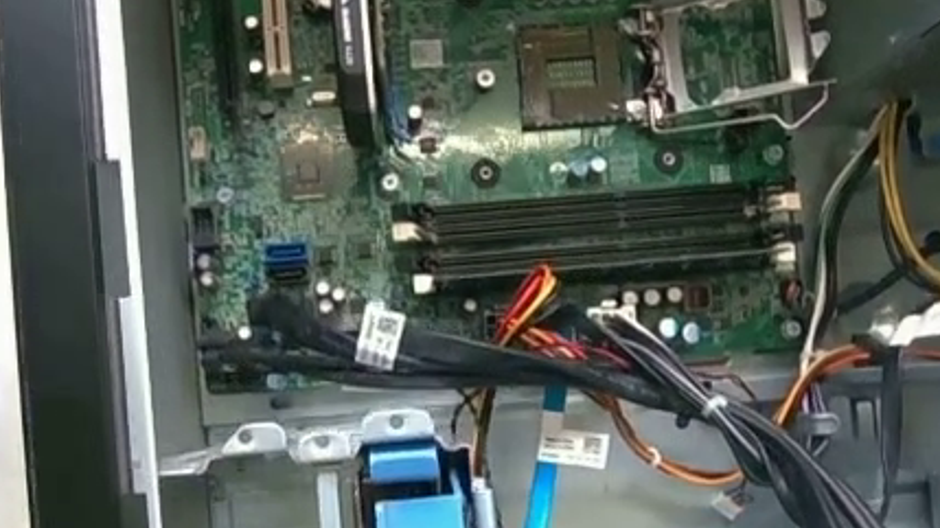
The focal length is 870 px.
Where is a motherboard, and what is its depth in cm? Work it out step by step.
Pixel: (441, 99)
Edge pixels: (182, 97), (772, 97)
Size in the image = 772 − 182 = 590 px
True size ≈ 23.2 cm
Depth = focal length × true size / size in the image = 870 × 23.2 / 590 = 34.2 cm
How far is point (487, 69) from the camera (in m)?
0.353
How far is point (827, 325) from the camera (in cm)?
34.5
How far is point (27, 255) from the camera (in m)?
0.190
